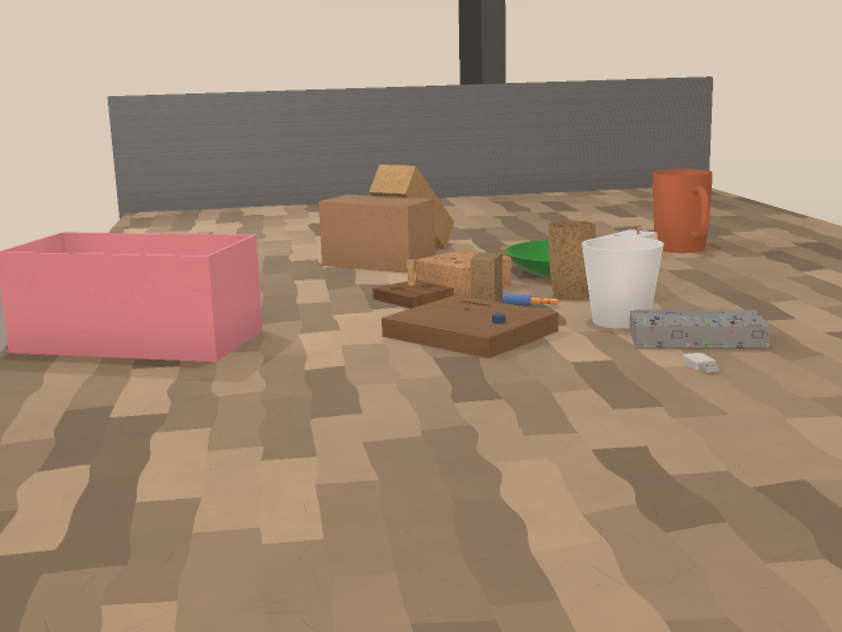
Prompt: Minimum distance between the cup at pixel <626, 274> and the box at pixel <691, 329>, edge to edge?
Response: approx. 0.9 centimetres

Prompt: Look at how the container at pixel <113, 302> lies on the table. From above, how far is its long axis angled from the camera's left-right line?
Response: approx. 13 degrees

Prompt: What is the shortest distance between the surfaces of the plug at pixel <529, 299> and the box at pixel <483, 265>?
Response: approx. 0.8 centimetres

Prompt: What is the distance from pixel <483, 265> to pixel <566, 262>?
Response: approx. 10.6 centimetres

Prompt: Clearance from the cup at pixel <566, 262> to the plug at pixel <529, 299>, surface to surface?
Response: approx. 2.9 centimetres

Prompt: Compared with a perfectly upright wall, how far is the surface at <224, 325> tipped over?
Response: approx. 0 degrees

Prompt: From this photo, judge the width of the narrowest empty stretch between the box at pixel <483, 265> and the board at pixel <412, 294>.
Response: approx. 4.5 centimetres

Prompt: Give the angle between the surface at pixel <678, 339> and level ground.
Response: approx. 90 degrees

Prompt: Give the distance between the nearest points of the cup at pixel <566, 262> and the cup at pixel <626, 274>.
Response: approx. 5.6 centimetres

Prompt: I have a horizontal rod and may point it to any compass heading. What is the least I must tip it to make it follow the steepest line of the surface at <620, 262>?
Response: approx. 81 degrees

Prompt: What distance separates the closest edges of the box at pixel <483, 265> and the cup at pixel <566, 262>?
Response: approx. 6.4 centimetres

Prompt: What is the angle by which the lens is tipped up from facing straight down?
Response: approx. 76 degrees

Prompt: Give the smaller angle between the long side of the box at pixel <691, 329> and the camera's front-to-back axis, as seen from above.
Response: approx. 84 degrees

